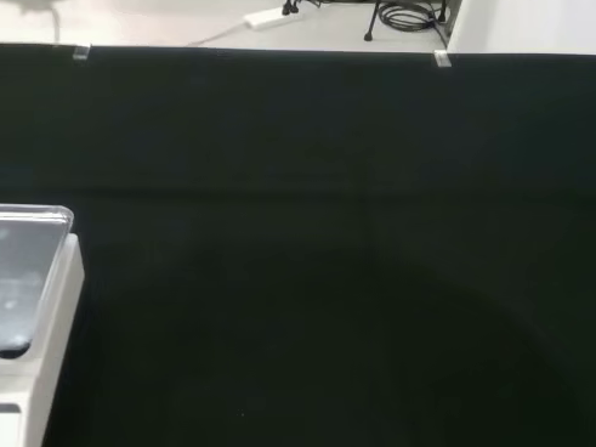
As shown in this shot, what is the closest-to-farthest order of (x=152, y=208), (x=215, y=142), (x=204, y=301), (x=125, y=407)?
(x=125, y=407), (x=204, y=301), (x=152, y=208), (x=215, y=142)

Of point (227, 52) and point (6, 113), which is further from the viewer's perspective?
point (227, 52)

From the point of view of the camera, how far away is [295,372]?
0.603 metres

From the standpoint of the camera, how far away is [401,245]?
73.6 cm

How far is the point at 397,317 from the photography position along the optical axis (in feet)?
2.163

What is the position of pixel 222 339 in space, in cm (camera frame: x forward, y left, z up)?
(62.2, 6.3, -9.8)

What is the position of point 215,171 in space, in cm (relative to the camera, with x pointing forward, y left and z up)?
(80.7, 9.0, 5.7)

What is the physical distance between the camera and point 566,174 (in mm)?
856

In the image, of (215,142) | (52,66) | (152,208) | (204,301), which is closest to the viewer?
(204,301)

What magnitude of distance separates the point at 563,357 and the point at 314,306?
213mm

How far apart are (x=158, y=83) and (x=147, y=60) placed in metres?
0.063

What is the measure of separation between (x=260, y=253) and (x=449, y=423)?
238 millimetres

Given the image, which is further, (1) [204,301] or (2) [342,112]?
(2) [342,112]

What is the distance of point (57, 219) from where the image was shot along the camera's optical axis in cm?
64.6

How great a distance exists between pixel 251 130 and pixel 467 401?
1.386 feet

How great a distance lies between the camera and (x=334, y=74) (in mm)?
997

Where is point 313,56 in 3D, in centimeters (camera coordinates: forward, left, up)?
(103.2, -2.2, 23.2)

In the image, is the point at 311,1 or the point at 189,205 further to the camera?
the point at 311,1

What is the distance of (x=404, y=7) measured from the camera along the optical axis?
3.122 m

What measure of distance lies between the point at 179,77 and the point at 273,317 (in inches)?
17.20

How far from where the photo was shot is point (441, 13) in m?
2.969

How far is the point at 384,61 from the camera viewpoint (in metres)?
1.038

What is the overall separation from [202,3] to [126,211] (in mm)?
2521
